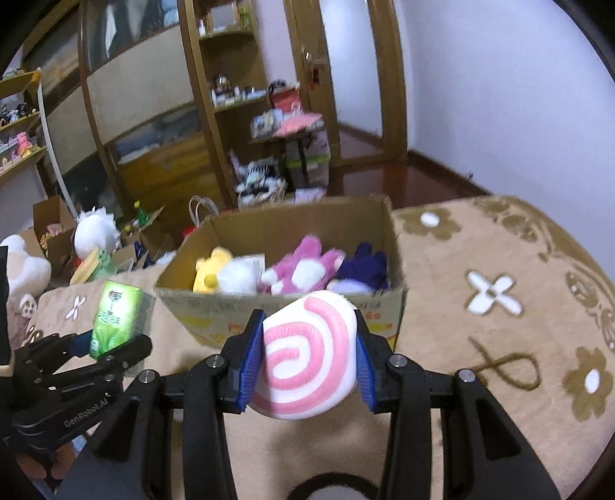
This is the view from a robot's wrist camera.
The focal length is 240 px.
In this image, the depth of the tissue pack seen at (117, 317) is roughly 5.4 inches.
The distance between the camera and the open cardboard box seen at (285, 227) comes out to 11.9 inches.
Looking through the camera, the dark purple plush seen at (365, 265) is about 8.8 inches away.
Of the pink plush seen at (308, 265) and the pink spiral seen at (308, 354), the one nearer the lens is the pink spiral.
